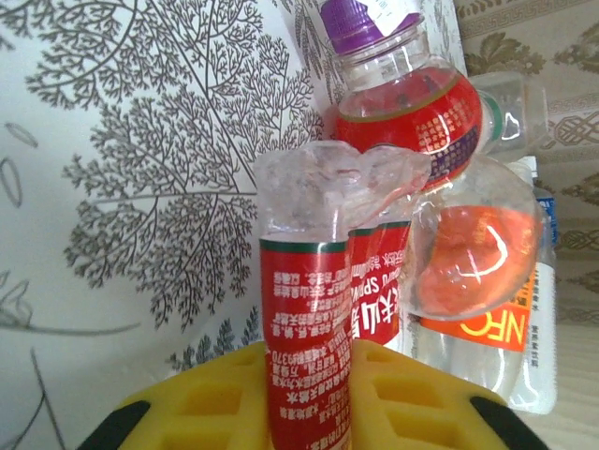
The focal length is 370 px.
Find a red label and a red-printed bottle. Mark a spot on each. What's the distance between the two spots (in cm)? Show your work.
Red label: at (306, 294), depth ≈ 6.4 cm
Red-printed bottle: at (408, 98), depth ≈ 12.0 cm
Difference across the image ≈ 6.4 cm
Depth difference = 12.0 - 6.4 = 5.6 cm
Distance = √(difference across the image² + depth difference²) = √(6.4² + 5.6²) = 8.5 cm
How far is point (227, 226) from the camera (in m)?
0.112
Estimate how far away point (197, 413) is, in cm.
6.9
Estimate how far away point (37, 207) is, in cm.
7.3
